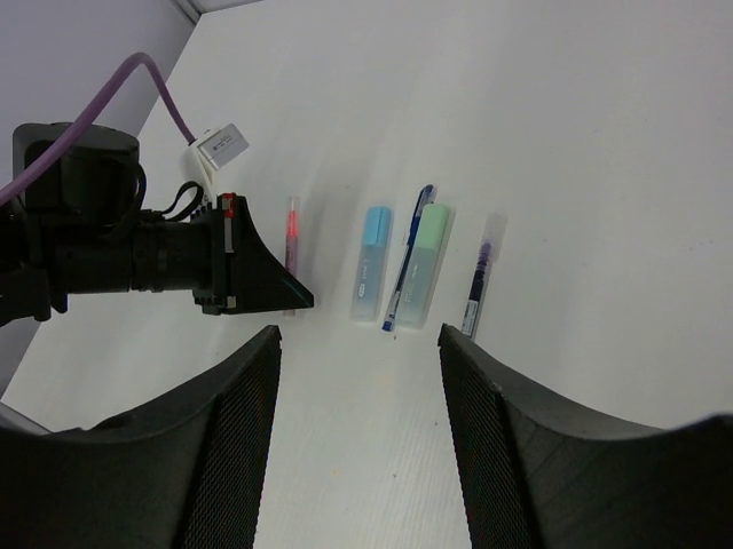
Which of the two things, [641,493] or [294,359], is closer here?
[641,493]

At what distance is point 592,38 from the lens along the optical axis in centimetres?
43.1

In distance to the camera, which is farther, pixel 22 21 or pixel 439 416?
pixel 22 21

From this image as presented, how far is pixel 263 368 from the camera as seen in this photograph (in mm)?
123

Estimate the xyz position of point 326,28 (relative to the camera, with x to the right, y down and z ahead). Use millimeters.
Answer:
(-52, -347, 621)

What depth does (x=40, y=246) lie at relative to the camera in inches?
11.37

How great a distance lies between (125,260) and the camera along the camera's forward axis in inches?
12.82

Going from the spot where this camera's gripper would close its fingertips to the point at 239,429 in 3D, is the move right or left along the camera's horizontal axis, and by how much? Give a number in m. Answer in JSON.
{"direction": "left", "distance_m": 0.026}

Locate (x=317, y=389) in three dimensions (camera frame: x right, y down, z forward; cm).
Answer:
(-4.2, 10.4, 40.9)

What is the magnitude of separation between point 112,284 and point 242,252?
99 mm

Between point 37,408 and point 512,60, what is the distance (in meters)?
0.704

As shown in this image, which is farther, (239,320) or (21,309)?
(239,320)

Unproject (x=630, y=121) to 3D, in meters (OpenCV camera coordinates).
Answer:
(0.229, -0.133, 0.382)

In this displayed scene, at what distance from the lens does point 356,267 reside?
444mm

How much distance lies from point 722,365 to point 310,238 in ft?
1.194

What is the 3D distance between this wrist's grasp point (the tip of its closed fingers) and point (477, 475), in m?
0.060

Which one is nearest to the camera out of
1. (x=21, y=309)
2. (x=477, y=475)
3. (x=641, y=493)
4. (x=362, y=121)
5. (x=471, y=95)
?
(x=641, y=493)

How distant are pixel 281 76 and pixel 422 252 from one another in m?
0.376

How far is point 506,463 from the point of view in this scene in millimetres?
81

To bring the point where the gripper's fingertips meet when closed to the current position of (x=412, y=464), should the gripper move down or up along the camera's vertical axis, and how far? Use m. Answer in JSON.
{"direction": "down", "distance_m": 0.128}

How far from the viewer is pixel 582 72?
1.381 feet

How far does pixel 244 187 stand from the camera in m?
0.562

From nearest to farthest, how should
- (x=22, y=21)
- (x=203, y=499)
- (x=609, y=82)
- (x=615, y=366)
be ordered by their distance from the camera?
(x=203, y=499)
(x=615, y=366)
(x=609, y=82)
(x=22, y=21)

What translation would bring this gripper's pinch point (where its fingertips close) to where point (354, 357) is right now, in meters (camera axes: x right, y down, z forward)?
(-0.007, 0.053, 0.257)

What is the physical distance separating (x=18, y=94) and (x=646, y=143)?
780mm

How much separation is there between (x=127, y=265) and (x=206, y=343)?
0.592ft

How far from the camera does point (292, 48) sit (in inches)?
25.02
